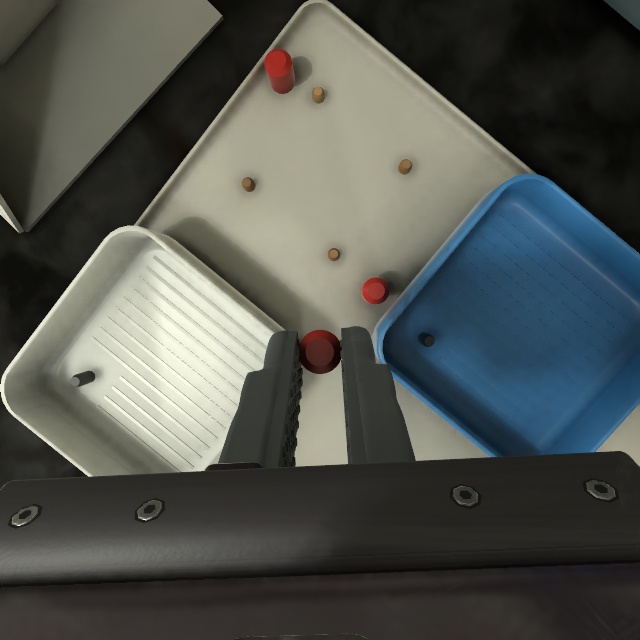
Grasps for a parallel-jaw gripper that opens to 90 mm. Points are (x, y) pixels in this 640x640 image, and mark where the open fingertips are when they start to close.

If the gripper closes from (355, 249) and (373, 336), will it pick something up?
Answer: Yes

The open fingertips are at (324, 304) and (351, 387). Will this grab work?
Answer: No

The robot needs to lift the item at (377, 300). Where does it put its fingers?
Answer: [[364, 262], [381, 320]]

